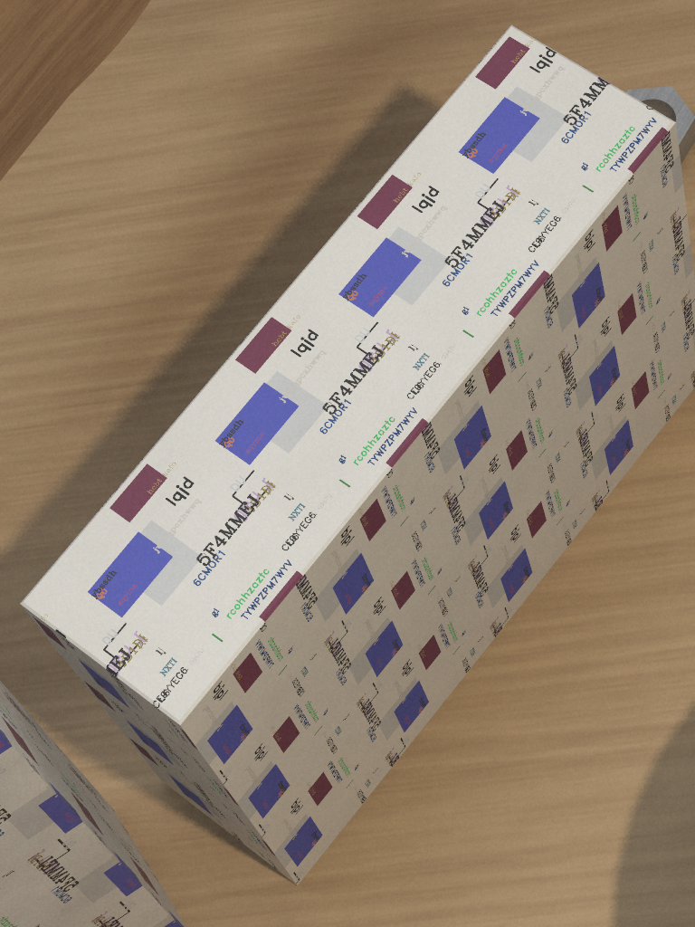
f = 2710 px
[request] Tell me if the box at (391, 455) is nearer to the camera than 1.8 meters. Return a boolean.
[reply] true
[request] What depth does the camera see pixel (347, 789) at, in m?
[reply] 0.829
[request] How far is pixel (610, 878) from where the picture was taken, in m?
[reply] 0.826
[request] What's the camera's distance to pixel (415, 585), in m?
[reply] 0.778
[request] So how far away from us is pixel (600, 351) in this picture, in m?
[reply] 0.795
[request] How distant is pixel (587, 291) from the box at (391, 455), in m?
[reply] 0.084
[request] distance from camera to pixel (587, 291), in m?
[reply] 0.759
